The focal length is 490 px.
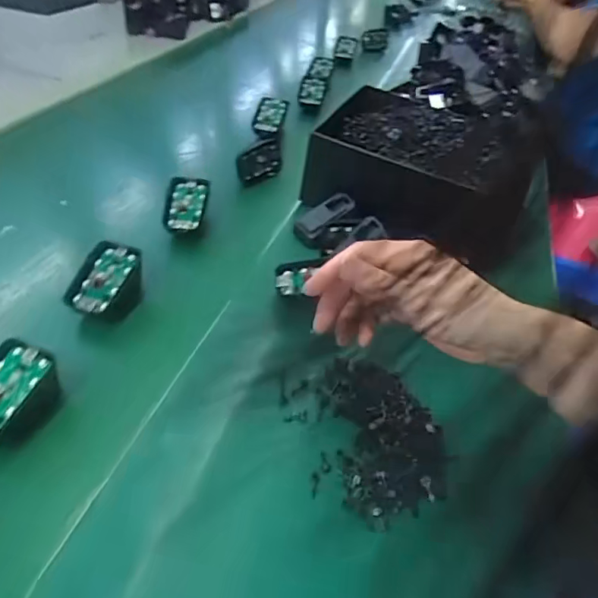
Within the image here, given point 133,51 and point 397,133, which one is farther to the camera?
point 133,51

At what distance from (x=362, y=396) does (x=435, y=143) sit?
0.323m

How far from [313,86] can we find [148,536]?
698mm

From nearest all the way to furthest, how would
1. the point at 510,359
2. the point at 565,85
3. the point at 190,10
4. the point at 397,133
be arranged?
the point at 510,359
the point at 397,133
the point at 565,85
the point at 190,10

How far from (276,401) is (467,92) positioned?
2.032ft

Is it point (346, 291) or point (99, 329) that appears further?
point (99, 329)

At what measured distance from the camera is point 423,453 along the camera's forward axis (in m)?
0.350

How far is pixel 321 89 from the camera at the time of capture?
79.0 centimetres

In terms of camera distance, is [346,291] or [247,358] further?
[247,358]

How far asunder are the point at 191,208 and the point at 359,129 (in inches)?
8.41

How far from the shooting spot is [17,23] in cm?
72.4

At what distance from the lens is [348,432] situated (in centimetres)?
35.2

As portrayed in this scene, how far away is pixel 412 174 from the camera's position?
49.4 cm

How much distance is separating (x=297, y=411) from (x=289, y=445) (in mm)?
29

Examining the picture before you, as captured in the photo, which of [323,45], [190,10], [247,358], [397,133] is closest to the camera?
[247,358]

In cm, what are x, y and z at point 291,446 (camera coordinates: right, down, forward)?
(-0.6, 10.3, 34.1)

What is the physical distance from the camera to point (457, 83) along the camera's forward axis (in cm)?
75.8

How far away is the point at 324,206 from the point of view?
51.7cm

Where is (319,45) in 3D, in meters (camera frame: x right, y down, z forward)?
(0.054, -0.661, 1.269)

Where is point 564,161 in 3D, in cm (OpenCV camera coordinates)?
(57.1, -29.6, 104.7)

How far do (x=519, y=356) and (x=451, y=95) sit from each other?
0.564m

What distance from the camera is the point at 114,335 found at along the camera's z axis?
0.434 meters

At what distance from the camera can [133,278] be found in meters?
0.428
